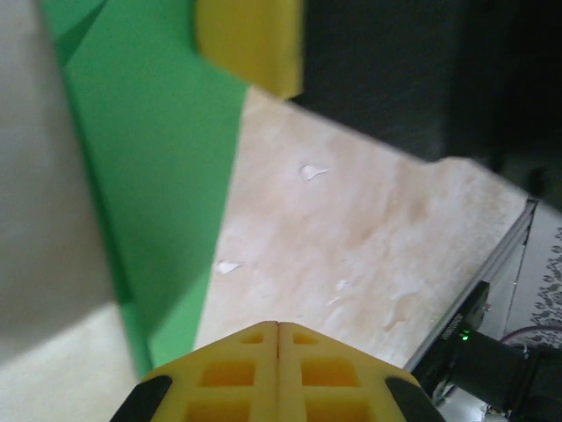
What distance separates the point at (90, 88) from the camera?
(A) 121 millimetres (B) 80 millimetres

(B) 80 millimetres

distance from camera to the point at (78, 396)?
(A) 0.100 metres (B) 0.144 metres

(A) 0.100 metres

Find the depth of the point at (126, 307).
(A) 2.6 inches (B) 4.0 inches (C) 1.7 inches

(B) 4.0 inches

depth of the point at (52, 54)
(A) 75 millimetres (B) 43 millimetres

(A) 75 millimetres

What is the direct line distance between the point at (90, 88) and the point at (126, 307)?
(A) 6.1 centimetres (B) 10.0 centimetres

(A) 6.1 centimetres

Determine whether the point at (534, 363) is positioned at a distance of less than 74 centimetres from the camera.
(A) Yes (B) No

(A) Yes

